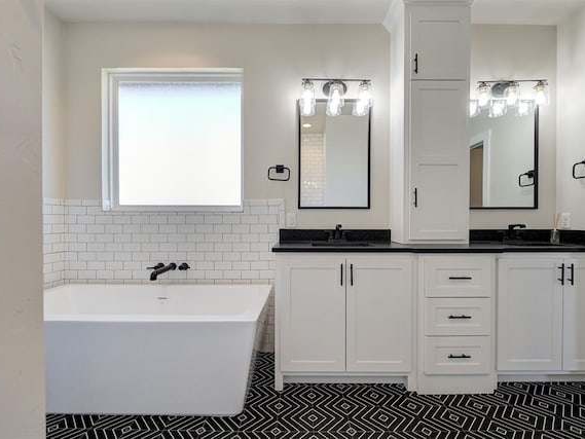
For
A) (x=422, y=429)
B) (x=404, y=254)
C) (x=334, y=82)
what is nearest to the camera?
(x=422, y=429)

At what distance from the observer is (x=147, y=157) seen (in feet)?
9.52

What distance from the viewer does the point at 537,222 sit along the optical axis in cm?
270

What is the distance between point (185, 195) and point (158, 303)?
2.96 ft

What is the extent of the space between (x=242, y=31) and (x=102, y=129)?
139 centimetres

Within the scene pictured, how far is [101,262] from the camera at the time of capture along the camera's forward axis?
2.79 m

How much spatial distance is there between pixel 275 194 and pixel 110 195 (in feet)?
4.56

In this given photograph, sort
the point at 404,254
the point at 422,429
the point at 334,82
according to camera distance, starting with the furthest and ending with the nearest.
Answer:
1. the point at 334,82
2. the point at 404,254
3. the point at 422,429

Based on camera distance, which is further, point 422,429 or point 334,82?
point 334,82

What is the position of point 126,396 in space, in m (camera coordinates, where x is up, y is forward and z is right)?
(-1.00, 1.92, -0.93)

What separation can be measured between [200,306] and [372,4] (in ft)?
8.59

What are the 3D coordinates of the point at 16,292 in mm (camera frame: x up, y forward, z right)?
(-101, 476, -381)

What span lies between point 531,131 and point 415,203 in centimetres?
128

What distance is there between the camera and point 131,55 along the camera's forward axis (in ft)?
9.04

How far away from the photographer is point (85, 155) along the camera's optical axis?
9.19 ft

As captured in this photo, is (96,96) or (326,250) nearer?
(326,250)

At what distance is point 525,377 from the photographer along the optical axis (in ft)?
7.31

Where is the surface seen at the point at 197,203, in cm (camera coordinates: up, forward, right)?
(14, 289, -80)

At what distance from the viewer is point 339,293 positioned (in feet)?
7.09

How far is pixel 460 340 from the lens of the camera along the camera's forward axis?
2.10 metres

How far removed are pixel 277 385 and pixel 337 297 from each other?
69 centimetres

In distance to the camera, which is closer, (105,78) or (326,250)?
(326,250)

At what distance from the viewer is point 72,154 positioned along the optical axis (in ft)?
9.19
